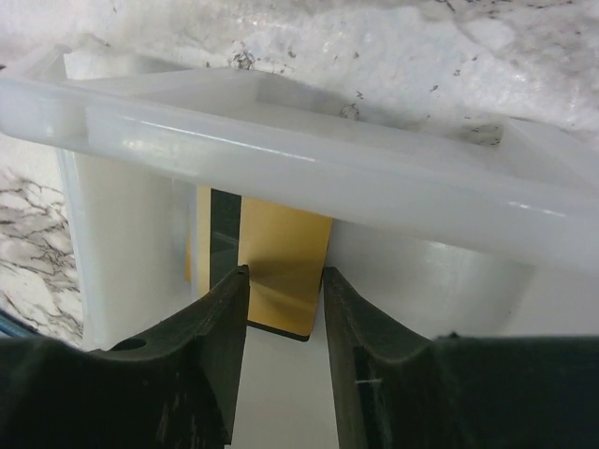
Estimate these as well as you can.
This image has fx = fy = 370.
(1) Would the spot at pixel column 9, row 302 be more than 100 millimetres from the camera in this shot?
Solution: yep
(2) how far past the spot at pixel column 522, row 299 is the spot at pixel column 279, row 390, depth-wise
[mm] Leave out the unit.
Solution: 56
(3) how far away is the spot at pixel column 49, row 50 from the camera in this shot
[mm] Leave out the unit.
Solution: 145
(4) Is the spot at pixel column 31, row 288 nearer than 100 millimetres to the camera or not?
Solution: nope
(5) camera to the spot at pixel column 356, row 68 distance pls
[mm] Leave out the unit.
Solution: 120
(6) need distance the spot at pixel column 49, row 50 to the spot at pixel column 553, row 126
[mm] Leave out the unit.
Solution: 186
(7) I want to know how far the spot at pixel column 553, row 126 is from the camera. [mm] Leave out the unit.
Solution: 112
